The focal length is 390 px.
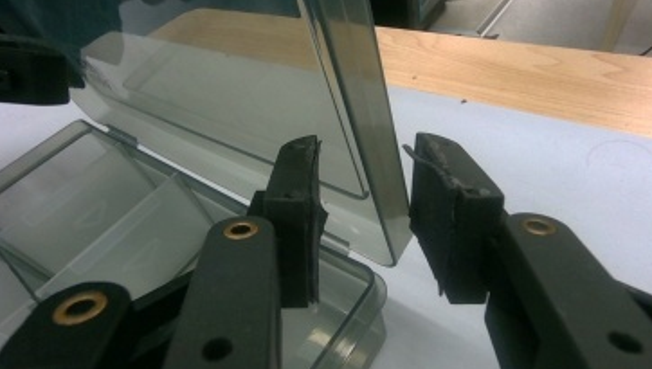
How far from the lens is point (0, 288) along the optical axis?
169 millimetres

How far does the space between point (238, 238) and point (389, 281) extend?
100 millimetres

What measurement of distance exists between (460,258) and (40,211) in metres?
0.177

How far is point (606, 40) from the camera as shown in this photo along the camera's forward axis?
48.02 inches

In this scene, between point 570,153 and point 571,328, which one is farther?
point 570,153

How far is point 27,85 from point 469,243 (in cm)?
19.5

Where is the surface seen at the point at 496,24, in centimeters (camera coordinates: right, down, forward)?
(68.8, -64.8, 154.3)

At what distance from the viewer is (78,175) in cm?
18.0

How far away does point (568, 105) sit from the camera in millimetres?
222

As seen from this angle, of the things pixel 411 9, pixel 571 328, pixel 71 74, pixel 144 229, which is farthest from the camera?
pixel 411 9

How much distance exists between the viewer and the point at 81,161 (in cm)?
21.4

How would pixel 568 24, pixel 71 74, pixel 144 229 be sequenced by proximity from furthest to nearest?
pixel 568 24
pixel 71 74
pixel 144 229

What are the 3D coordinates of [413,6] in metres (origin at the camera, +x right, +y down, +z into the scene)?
(0.295, -0.601, 1.297)

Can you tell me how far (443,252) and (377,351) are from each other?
0.233ft

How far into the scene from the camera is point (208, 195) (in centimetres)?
16.1

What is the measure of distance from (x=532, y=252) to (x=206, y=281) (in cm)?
5.3

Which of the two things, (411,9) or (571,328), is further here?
(411,9)

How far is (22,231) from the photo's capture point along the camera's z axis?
168 mm

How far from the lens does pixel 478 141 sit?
19.0 centimetres

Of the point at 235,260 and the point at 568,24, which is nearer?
the point at 235,260

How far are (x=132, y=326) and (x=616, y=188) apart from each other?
0.577 ft

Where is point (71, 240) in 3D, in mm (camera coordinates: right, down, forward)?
(-118, 26, 184)

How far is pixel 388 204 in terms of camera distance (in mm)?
96
